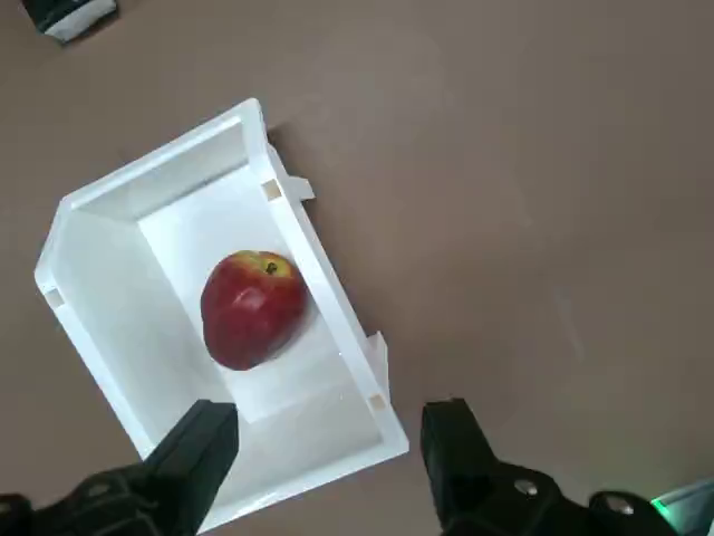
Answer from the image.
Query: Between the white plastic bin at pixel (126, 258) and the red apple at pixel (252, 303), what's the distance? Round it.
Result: around 4in
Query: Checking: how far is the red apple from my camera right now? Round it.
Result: around 11in
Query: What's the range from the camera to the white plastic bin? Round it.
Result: around 12in
